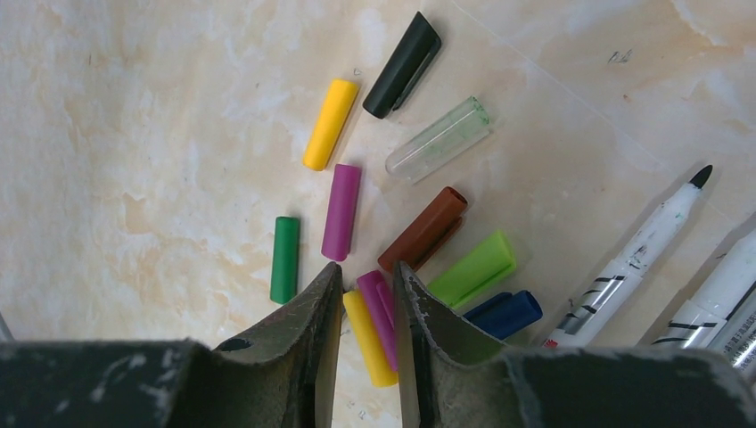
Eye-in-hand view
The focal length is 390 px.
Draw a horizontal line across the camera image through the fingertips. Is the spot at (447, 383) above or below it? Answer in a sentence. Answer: The spot at (447, 383) appears below the fingertips in the camera image.
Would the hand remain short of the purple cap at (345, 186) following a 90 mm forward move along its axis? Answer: no
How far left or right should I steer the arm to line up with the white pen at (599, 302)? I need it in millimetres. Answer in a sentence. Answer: To line the gripper up with the white pen at (599, 302), it needs to move 73 mm right.
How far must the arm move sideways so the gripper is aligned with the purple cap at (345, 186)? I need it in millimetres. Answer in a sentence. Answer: Compared with the fingertips, the purple cap at (345, 186) sits off to the side by 10 mm left.
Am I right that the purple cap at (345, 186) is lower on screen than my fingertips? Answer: No.
